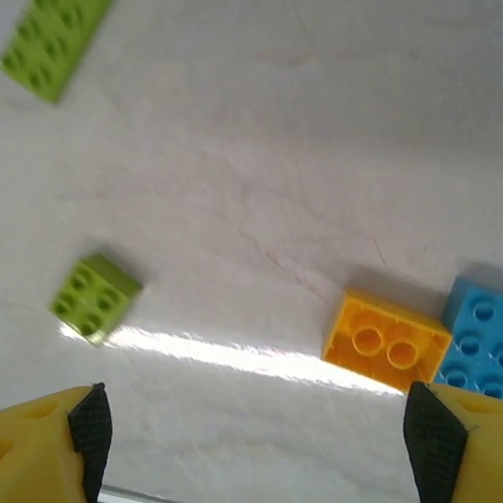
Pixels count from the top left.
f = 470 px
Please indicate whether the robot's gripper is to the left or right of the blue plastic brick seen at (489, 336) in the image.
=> left
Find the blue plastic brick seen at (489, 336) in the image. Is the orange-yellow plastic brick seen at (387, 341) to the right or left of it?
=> left
